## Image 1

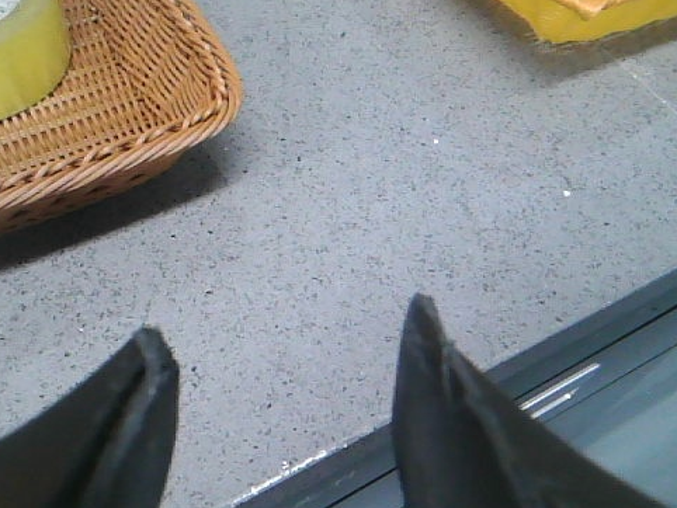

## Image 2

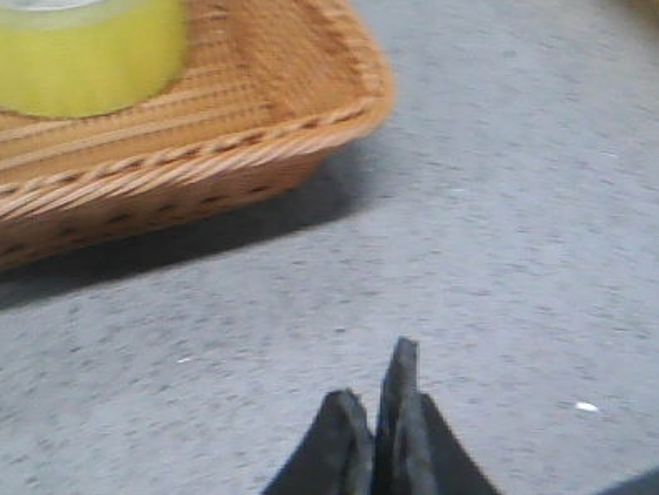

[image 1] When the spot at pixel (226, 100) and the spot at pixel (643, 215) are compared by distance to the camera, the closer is the spot at pixel (226, 100).
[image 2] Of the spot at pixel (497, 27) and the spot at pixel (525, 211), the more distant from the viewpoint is the spot at pixel (497, 27).
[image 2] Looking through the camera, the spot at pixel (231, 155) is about 30.4 centimeters away.
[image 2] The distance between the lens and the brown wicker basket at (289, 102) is 39.4 centimeters.
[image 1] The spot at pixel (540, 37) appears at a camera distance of 44.6 centimeters.
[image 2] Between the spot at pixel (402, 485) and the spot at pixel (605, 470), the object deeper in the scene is the spot at pixel (605, 470).
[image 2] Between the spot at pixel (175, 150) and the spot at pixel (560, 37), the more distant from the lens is the spot at pixel (560, 37).
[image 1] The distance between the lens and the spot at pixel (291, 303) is 34.7 centimeters.
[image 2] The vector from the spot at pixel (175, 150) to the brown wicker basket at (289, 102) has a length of 10.4 centimeters.
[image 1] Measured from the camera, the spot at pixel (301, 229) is 37.2 centimeters away.
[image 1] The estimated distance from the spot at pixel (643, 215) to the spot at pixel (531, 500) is 35.2 centimeters.
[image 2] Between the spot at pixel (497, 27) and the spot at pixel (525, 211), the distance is 15.0 centimeters.
